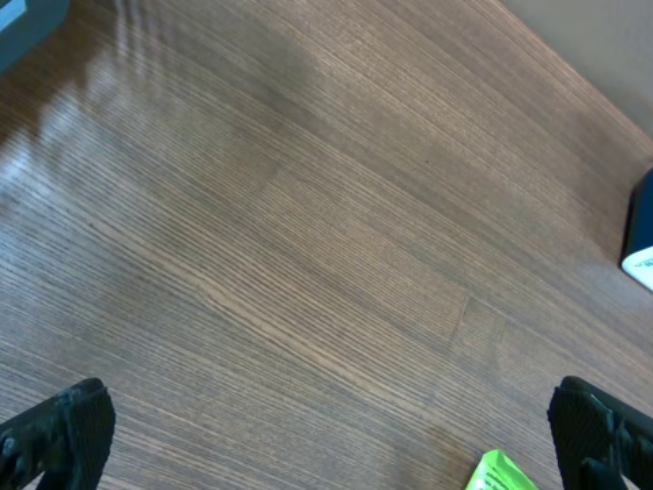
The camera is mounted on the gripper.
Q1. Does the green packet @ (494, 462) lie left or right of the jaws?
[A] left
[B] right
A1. B

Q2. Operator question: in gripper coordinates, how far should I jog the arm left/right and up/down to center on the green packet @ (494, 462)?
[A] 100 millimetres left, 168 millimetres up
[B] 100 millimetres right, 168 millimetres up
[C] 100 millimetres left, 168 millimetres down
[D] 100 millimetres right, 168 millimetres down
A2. D

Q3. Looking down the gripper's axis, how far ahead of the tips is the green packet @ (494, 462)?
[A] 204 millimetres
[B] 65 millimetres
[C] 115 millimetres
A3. C

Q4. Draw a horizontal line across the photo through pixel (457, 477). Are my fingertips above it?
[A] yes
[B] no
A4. A

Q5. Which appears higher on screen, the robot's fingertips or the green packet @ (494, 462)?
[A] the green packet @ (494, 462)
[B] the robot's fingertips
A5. B

